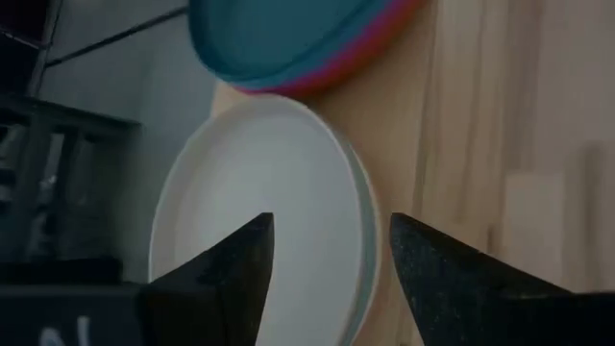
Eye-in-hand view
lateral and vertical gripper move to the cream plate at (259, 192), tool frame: left: 1.8 inches / down: 1.2 inches
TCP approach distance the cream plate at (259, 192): 4.2 inches
